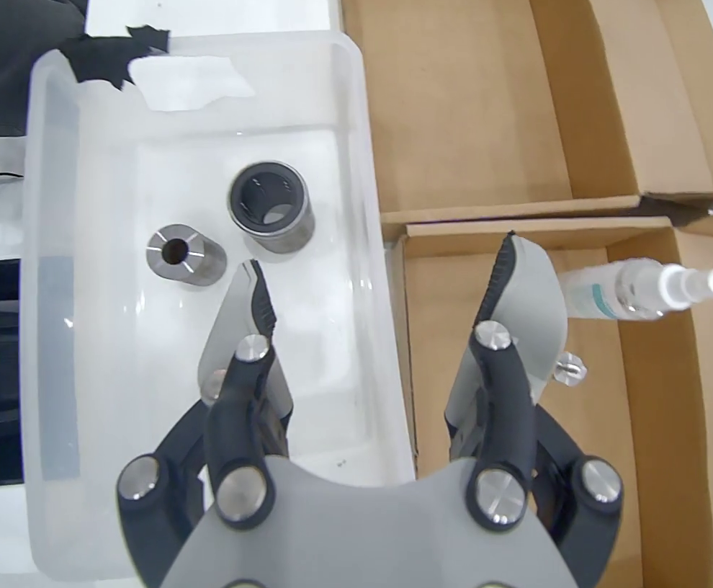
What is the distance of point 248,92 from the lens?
0.245 meters

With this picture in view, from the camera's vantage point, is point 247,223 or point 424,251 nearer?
point 247,223

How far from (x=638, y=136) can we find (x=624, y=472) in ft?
0.951

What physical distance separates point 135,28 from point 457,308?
29.1 cm

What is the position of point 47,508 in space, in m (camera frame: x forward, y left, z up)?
(0.185, 0.159, -0.110)

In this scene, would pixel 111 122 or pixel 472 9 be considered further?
pixel 472 9

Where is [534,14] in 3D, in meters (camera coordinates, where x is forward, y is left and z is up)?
(0.305, -0.183, 0.291)

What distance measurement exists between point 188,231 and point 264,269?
0.067 metres

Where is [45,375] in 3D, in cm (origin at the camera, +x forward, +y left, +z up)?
(19.2, 16.6, -4.4)

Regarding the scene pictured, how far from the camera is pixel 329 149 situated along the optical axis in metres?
0.295

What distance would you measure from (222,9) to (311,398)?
363mm

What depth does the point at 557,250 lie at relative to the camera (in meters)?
0.295

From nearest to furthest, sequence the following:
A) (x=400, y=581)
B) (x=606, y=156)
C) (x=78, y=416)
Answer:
(x=400, y=581), (x=606, y=156), (x=78, y=416)

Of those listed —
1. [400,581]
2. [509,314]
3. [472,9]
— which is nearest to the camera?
[400,581]

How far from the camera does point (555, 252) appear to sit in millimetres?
295

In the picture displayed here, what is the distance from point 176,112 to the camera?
0.260 m

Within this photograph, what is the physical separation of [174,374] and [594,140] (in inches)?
15.63

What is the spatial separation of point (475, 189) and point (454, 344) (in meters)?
0.139

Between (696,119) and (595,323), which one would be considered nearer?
(595,323)

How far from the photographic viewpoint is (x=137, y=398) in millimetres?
281

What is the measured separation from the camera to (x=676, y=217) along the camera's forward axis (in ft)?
0.757

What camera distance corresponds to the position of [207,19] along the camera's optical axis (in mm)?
299

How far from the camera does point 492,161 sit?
29.7cm
